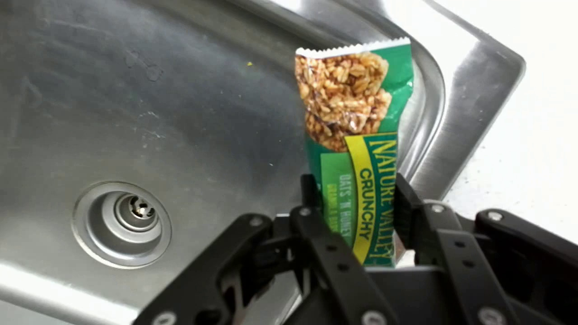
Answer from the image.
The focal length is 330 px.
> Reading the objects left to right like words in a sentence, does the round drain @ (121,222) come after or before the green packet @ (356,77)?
before
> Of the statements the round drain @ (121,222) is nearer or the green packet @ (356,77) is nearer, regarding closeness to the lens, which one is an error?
the round drain is nearer
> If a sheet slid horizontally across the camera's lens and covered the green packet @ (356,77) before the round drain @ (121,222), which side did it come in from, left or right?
right
